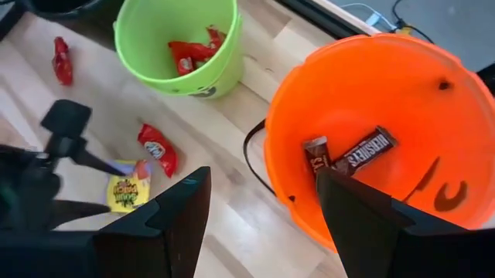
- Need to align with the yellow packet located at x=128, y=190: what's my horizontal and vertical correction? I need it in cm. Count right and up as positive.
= -18.8, -14.9
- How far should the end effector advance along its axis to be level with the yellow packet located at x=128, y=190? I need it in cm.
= 22.7
